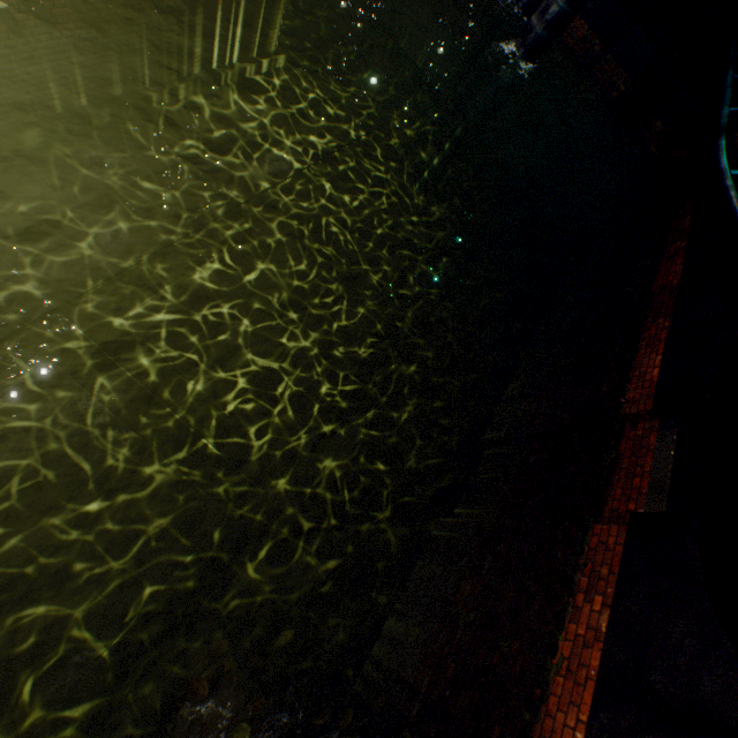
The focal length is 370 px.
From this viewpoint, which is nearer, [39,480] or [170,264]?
[39,480]

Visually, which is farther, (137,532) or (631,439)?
(137,532)

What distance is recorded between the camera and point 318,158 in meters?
9.79

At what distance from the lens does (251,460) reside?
6.76m

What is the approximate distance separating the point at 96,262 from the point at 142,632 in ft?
19.8

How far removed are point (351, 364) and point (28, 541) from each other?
6.03m

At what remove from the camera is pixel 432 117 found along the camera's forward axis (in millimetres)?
12047

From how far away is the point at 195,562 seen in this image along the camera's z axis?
592cm

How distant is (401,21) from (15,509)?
1548 cm

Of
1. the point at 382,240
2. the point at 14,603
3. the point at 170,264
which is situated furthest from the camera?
the point at 382,240

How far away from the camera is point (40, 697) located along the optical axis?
481 centimetres

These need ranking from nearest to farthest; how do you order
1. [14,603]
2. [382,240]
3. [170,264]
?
[14,603] → [170,264] → [382,240]

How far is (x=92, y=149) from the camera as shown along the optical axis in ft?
21.9

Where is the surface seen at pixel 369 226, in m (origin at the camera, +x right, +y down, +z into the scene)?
(0.02, -3.94, 10.21)

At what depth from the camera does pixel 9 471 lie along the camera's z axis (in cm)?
540

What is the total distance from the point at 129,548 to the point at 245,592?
1912 millimetres

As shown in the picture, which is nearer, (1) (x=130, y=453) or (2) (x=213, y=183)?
(1) (x=130, y=453)

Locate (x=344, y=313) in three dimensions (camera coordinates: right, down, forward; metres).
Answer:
(-0.59, -1.34, 8.84)

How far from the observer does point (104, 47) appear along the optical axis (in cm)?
605

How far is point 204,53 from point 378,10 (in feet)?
23.8

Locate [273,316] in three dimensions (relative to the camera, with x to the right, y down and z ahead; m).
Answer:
(-2.08, -1.15, 8.06)

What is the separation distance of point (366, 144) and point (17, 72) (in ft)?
25.8

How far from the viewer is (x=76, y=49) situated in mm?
5754
